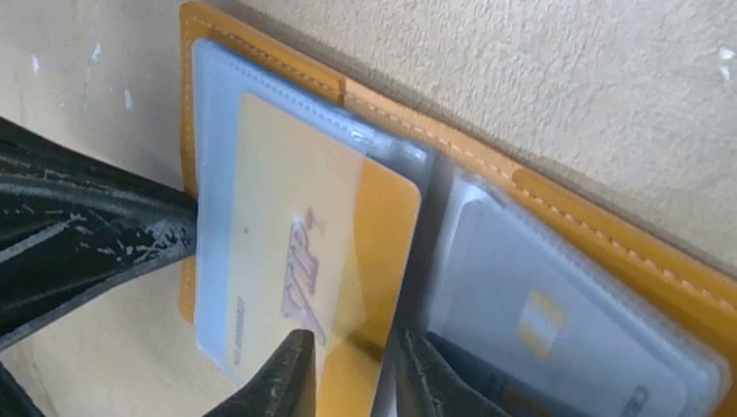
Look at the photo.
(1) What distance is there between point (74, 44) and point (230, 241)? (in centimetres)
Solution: ~10.9 centimetres
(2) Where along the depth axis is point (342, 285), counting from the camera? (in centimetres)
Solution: ~15.0 centimetres
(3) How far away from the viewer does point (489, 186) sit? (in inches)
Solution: ~5.0 inches
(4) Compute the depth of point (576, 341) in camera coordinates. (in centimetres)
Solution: ~11.5 centimetres
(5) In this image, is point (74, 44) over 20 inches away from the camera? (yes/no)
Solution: no
